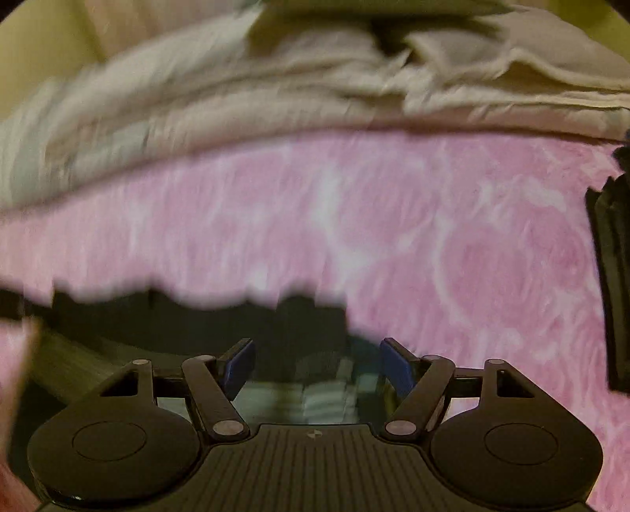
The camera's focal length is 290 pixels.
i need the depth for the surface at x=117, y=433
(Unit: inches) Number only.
1.8
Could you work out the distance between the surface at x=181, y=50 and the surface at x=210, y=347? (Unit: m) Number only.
0.427
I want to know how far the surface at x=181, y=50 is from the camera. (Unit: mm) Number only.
318
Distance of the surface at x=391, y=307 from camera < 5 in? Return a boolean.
False
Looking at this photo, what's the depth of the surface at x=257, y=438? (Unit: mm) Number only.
54
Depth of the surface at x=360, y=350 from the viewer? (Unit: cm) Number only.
24.5
